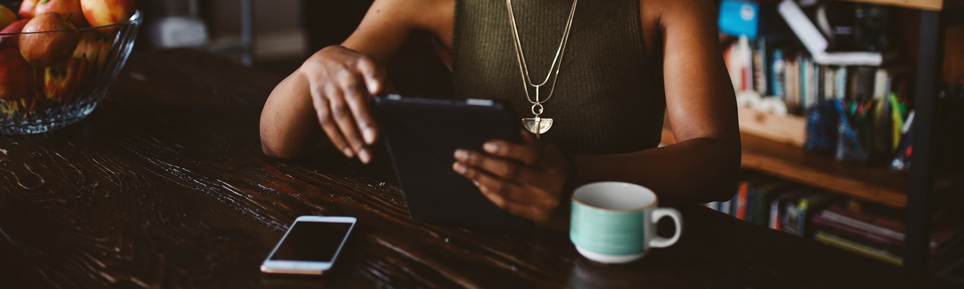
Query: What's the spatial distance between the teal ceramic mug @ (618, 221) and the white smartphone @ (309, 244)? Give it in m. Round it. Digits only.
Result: 0.33
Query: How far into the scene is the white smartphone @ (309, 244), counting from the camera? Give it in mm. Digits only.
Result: 825
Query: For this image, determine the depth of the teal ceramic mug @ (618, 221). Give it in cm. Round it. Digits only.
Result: 76
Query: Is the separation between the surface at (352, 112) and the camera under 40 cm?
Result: no
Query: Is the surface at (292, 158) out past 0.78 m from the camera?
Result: yes
